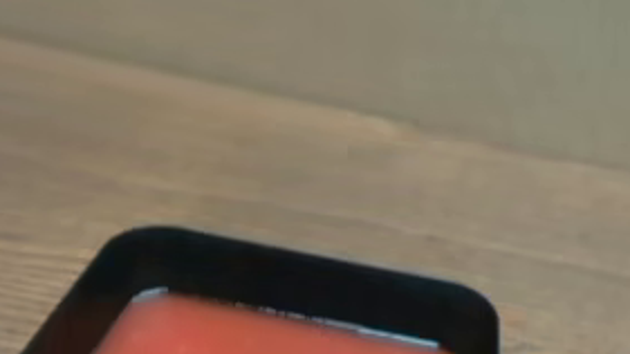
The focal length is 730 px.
Prompt: How long would a straight line from the surface at [191, 198] to the surface at [79, 3] be in inches? Round it.
Response: 10 inches

Prompt: Camera distance of the surface at [79, 3] in inches? Round it.
Response: 25 inches

Prompt: The surface at [285, 41] farther than the surface at [247, 319] by in inches? Round it.
Response: 10 inches

Prompt: Distance of the surface at [290, 75] from the lens in inches? Round it.
Response: 25 inches

